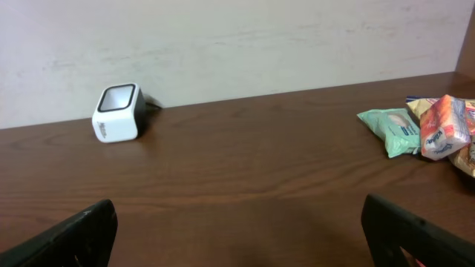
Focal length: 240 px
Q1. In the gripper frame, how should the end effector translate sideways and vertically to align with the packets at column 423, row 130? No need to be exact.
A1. Right: 273 millimetres; down: 70 millimetres

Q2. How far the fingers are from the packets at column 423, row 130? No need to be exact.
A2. Roughly 376 millimetres

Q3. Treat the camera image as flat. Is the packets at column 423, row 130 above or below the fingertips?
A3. Above

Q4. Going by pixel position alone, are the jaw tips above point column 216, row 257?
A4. Yes

